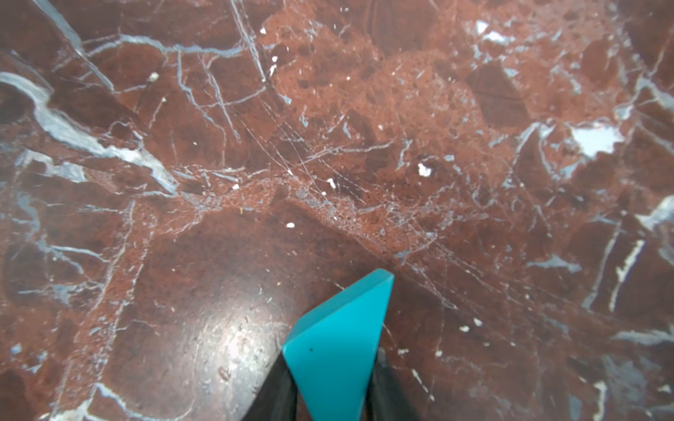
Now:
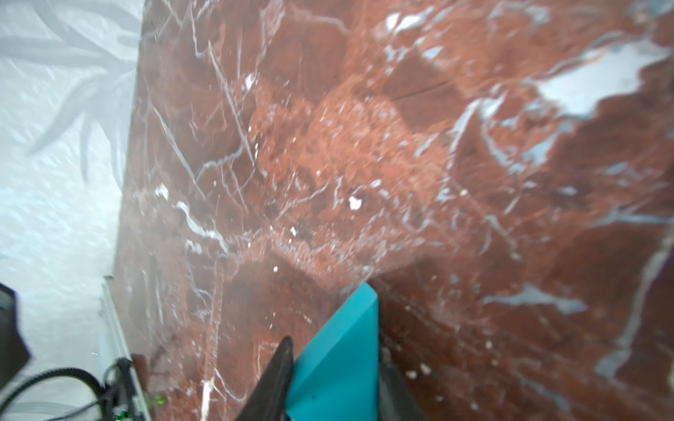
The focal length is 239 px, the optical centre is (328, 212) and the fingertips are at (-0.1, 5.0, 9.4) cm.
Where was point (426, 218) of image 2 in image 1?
[492, 198]
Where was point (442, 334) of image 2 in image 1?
[494, 291]
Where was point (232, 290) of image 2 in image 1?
[178, 250]
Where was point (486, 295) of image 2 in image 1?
[529, 261]
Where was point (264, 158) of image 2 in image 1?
[288, 79]
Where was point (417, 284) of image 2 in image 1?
[479, 251]
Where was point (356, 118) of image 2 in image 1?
[436, 91]
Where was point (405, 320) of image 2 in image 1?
[464, 281]
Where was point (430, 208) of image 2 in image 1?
[496, 191]
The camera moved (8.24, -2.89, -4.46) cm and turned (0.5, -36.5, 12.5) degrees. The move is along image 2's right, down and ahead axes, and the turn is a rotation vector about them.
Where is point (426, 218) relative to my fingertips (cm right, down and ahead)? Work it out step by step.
Same point in image 1: (492, 198)
Lens distortion: small
Without the rotation = (492, 198) rotated by (-0.5, 36.5, -12.5) degrees = (987, 61)
Disparity in x = 987 - 426 = 561 px
Pixels from centre = 987 - 328 = 659 px
Depth = (focal length × move right - pixels from centre × move ahead) / disparity = (239 × 8.24 - 659 × (-4.46)) / 561 = (1969.36 - (-2939.14)) / 561 = 4908.5 / 561 = 8.7 cm
Right of the camera = (x - centre x) × depth / focal length = (426 - 328) × 8.7 / 239 = 3.6 cm
Down from the camera = (y - centre y) × depth / focal length = (218 - 212) × 8.7 / 239 = 0.2 cm
From the fingertips = (right, down, depth) - fingertips = (3.6, 0.2, 8.7) - (-0.1, 5.0, 9.4) = (3.7, -4.8, -0.7) cm
Would the fingertips close on that exact spot? no
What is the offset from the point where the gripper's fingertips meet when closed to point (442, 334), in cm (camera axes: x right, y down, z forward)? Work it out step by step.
Same point in image 1: (494, 291)
Lens distortion: small
Without the rotation = (494, 291) rotated by (-0.5, 36.5, -12.5) degrees = (1102, 291)
Disparity in x = 1102 - 442 = 660 px
Pixels from centre = 1102 - 328 = 774 px
Depth = (focal length × move right - pixels from centre × move ahead) / disparity = (239 × 8.24 - 774 × (-4.46)) / 660 = (1969.36 - (-3452.04)) / 660 = 5421.4 / 660 = 8.2 cm
Right of the camera ≈ 3.9 cm
Down from the camera ≈ 4.0 cm
From the fingertips = (right, down, depth) - fingertips = (3.9, 4.0, 8.2) - (-0.1, 5.0, 9.4) = (4.0, -1.0, -1.2) cm
Would the fingertips close on that exact spot? maybe
